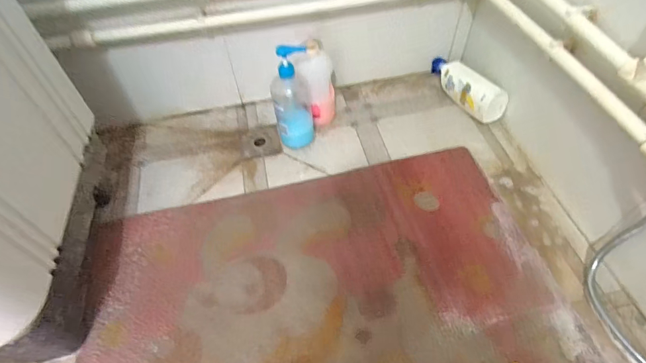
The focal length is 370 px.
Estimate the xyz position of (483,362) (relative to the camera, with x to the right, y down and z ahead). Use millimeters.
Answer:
(272, 307, 629)

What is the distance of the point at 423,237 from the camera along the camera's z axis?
772mm

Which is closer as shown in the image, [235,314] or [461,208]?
[235,314]

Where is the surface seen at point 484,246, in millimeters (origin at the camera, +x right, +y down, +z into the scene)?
(331, 134, 760)

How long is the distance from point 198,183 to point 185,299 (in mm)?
295

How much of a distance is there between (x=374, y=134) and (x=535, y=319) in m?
0.543

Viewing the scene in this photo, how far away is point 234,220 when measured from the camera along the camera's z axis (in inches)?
31.81

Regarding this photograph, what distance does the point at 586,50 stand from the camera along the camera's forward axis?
0.678m

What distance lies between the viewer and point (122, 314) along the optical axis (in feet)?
2.335

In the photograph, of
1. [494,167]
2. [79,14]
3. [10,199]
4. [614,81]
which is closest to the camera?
[10,199]

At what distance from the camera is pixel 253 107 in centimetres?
106.8

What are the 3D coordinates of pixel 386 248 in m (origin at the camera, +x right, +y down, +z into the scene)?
(0.130, 0.137, 0.762)

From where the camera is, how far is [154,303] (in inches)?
28.41

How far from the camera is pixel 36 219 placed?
55.1 centimetres

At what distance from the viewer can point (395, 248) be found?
0.760 m

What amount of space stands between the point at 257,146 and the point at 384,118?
0.351m

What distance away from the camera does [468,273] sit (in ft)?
2.381

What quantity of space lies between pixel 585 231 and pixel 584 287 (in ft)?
0.444

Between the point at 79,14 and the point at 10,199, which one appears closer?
the point at 10,199

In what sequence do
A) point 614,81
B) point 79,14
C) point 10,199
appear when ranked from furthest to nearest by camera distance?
point 79,14 → point 614,81 → point 10,199

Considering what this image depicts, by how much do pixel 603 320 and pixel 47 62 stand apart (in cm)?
107.4

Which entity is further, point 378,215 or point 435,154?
point 435,154

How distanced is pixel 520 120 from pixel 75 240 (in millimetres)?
995
